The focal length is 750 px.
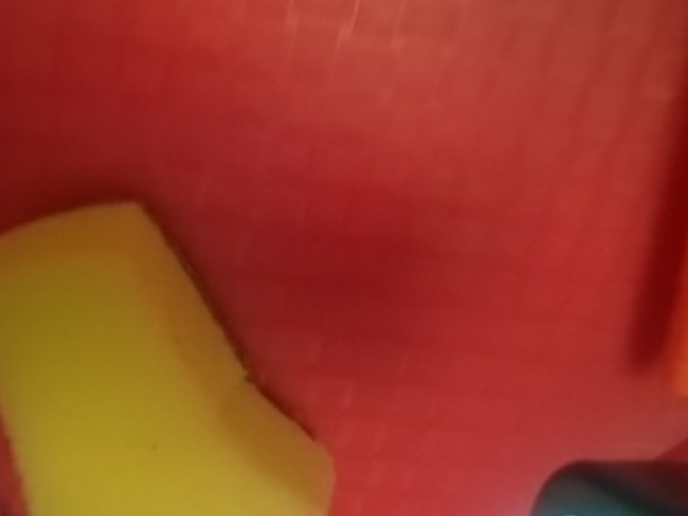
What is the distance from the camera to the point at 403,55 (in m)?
0.13

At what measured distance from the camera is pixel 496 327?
156 millimetres

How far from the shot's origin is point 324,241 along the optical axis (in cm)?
13.9

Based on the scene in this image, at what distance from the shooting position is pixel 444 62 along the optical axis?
0.13 metres

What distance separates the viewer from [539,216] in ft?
0.49

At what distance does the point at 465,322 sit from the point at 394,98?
4.8 centimetres

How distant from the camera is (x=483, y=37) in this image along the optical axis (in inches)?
5.20

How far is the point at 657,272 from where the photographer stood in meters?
0.16

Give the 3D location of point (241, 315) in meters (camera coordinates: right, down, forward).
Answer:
(-0.019, 0.011, 0.141)

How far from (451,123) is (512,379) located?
0.06 m

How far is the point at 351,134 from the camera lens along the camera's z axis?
0.436 feet

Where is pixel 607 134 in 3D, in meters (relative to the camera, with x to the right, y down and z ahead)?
(0.048, -0.023, 0.145)

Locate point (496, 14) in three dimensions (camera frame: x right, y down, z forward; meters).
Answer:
(0.026, -0.041, 0.131)

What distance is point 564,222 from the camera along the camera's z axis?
5.91 inches
